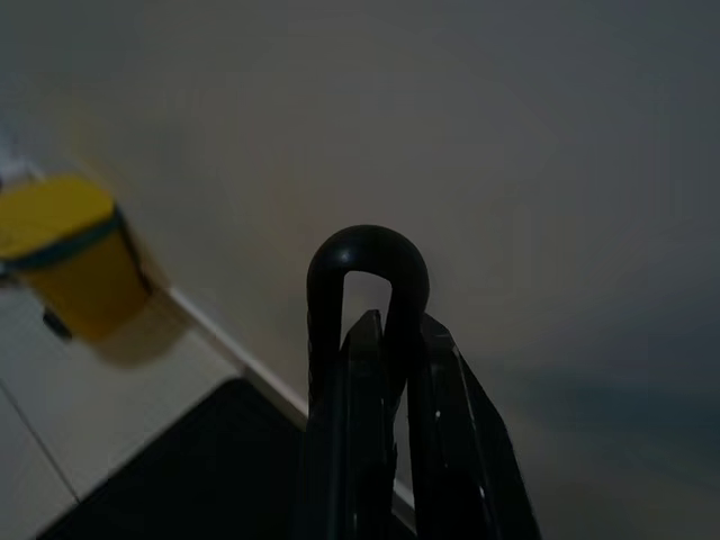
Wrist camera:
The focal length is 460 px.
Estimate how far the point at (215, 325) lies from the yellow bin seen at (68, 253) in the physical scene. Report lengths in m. around 0.291 metres
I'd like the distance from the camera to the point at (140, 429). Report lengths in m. around 0.841 metres
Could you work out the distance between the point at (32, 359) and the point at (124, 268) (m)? around 0.288 metres
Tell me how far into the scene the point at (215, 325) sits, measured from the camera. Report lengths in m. around 0.873 metres
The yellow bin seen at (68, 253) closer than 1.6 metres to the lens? yes
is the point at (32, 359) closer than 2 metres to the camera yes
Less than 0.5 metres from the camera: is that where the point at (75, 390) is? no
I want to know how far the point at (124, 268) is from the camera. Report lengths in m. around 0.925 metres
